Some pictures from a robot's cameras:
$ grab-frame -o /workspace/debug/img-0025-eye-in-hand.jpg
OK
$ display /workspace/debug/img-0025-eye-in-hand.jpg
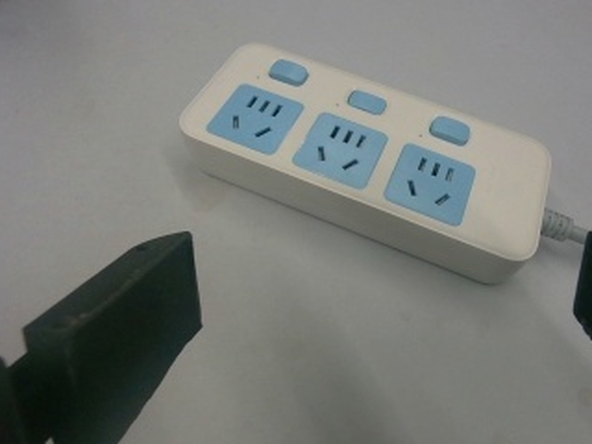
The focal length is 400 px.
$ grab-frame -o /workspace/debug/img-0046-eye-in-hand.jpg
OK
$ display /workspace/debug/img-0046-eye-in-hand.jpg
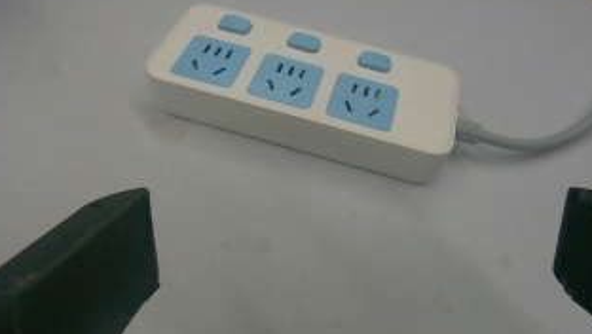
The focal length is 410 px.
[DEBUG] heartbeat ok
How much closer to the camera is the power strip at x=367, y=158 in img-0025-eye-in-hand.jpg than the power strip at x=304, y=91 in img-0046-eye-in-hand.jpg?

38mm

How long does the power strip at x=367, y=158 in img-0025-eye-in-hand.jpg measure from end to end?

Approximately 164mm

